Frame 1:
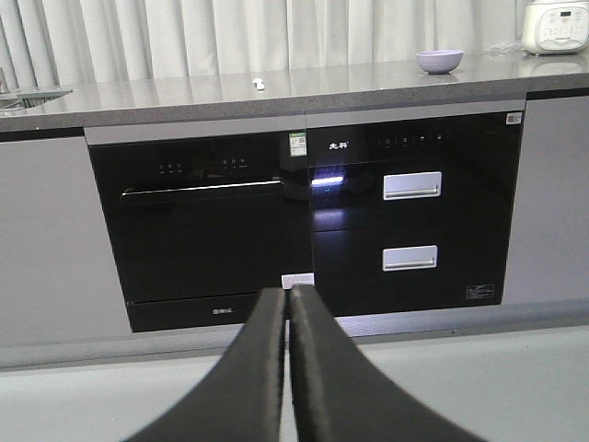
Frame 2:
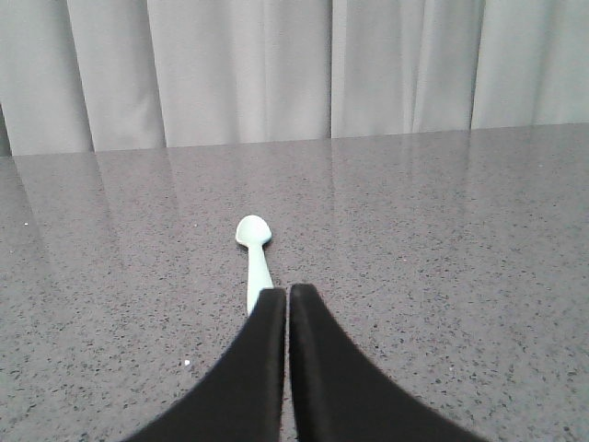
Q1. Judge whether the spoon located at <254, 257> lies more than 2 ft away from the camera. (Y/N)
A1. N

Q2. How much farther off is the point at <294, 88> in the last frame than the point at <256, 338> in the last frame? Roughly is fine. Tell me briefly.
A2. About 2 ft further away.

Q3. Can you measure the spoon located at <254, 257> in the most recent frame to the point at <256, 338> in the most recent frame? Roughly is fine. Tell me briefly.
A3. Close to 1 ft.

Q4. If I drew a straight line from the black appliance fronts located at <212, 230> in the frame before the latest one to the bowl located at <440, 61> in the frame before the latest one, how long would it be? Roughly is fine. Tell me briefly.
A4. Looks like 3 ft.

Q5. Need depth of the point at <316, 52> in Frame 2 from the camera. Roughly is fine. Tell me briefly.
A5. I'd say 2 ft.

